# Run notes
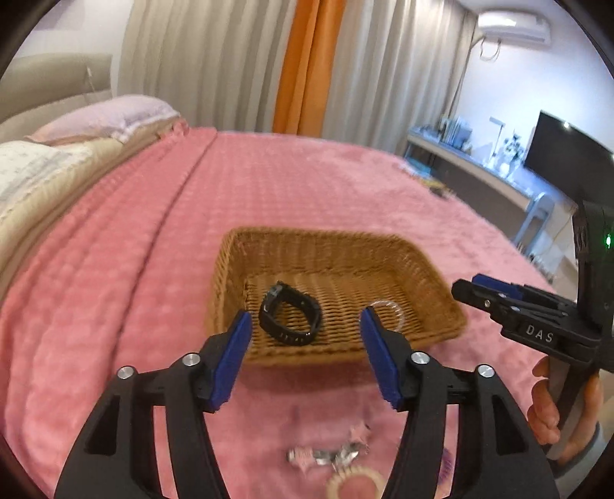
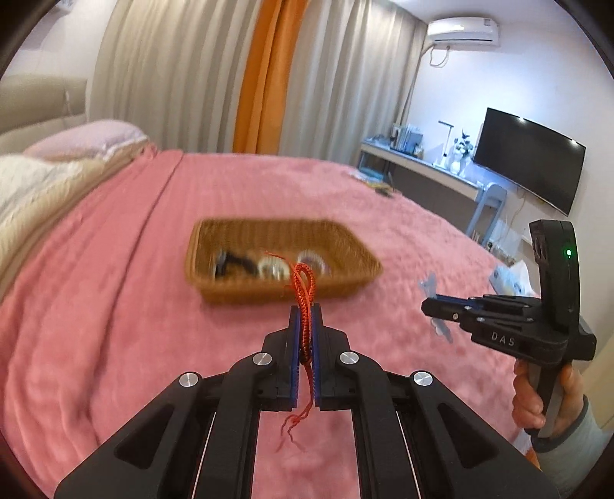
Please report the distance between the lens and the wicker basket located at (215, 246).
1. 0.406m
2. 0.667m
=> 1.
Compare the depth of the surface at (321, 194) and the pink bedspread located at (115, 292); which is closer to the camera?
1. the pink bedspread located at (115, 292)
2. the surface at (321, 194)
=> 1.
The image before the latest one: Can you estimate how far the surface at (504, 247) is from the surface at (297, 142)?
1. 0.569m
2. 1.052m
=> 2.
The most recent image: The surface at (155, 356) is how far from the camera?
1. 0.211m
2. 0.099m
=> 1.
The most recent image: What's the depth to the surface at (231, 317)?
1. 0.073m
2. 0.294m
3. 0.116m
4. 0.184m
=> 2.
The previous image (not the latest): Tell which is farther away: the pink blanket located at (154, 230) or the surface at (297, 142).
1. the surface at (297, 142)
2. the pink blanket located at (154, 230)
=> 1.
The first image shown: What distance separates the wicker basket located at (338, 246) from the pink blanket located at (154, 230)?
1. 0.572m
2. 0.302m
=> 2.
